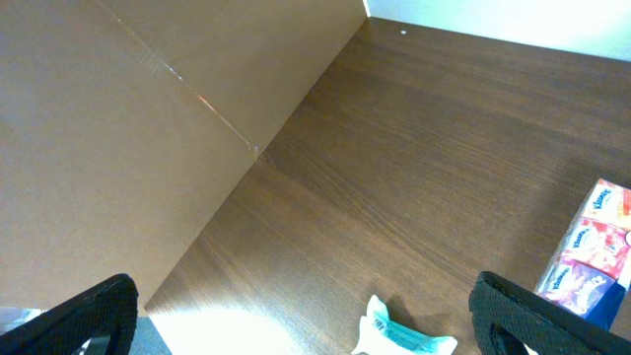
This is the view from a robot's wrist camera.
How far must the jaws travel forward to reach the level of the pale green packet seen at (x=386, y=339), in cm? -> 20.3 cm
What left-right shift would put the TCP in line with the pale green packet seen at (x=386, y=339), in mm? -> right by 90 mm
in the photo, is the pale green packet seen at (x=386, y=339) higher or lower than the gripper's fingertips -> lower
